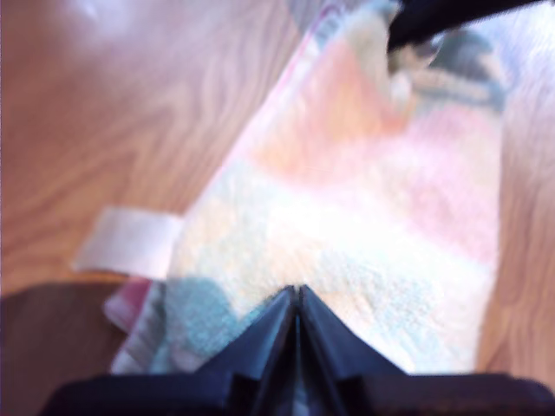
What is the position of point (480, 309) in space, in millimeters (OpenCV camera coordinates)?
(83, 41, 165)

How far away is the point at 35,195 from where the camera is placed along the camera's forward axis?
0.17 metres

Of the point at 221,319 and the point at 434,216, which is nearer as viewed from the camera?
the point at 221,319

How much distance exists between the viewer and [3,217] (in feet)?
0.52

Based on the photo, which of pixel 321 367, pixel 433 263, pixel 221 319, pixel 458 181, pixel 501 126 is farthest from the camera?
pixel 501 126

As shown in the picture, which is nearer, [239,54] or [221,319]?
[221,319]

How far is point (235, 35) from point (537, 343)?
8.94 inches

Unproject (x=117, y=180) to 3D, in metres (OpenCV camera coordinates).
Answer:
(-0.075, -0.014, 0.177)

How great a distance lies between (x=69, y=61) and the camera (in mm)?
211

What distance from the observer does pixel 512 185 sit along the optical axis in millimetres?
210

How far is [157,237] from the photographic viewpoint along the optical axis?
163mm

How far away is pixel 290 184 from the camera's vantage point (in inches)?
7.06

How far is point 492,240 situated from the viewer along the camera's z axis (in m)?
0.19

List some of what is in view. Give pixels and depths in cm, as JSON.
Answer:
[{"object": "white loop tag", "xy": [130, 242], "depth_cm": 16.1}]

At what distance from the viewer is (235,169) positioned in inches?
7.13

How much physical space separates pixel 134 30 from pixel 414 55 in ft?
0.54

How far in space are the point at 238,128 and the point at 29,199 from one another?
9.9 centimetres

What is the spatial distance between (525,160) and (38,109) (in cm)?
25.8
